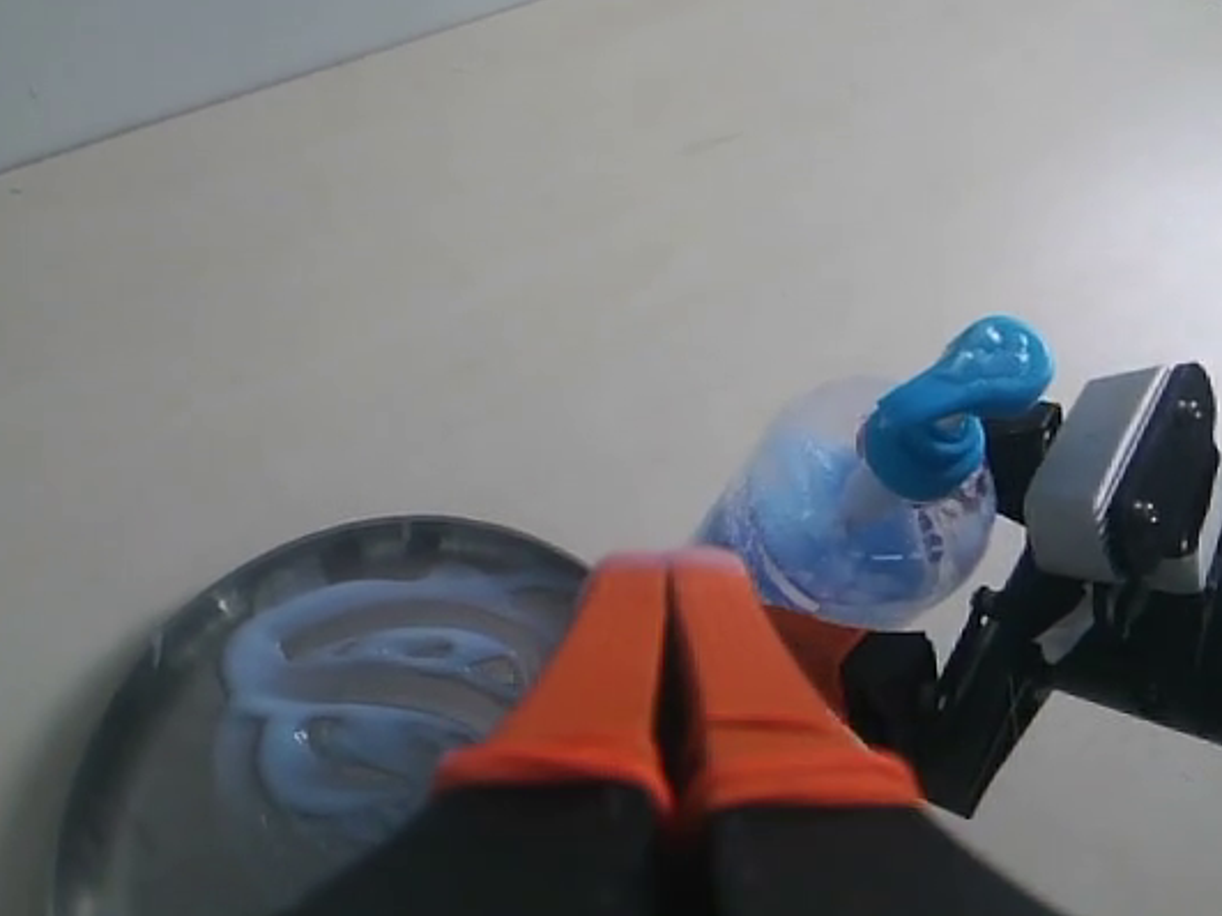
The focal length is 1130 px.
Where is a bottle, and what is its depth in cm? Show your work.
Location: (857, 514)
Edge pixels: (803, 398), (990, 529)
Size in the image = sqrt((990 - 803)**2 + (529 - 398)**2) = 228 px
Physical size ~ 7.7 cm
Distance = focal length * physical size / size in the image = 1130 * 7.7 / 228 = 38.2 cm
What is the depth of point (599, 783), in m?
0.07
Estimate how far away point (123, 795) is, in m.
0.43
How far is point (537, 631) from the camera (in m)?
0.50
